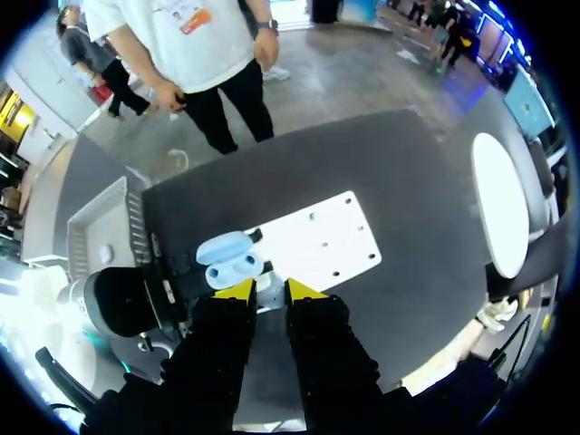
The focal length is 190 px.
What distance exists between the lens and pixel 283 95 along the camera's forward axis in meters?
1.339

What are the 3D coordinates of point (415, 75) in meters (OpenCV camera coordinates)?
(1.523, -1.511, 1.304)

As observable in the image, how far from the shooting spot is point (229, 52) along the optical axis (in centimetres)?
40.5

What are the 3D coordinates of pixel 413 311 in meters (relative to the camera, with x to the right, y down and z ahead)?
(0.299, 0.221, 0.303)

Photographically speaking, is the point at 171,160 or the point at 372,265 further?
the point at 171,160

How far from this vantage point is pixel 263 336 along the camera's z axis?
0.316 metres

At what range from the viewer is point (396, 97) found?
1231 millimetres

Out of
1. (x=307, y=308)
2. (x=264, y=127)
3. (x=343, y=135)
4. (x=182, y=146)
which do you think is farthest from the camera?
(x=182, y=146)

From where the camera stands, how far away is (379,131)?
41.3 cm

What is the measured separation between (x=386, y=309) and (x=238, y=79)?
77.8cm

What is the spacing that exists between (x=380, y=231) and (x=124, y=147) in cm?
220.5

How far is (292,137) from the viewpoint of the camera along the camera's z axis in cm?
42.2

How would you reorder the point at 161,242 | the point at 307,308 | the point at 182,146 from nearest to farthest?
the point at 307,308
the point at 161,242
the point at 182,146

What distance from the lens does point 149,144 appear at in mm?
1384

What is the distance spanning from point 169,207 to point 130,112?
2.284 meters

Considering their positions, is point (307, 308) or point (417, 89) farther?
point (417, 89)

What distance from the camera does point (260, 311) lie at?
0.331m

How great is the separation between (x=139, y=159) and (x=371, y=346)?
195.2 cm

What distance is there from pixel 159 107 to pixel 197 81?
1.609 meters

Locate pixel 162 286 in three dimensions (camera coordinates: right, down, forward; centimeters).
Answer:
(-12.0, 7.8, 16.1)

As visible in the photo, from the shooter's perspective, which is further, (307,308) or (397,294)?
(397,294)

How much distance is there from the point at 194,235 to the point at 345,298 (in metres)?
0.331

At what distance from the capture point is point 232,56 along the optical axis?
426mm
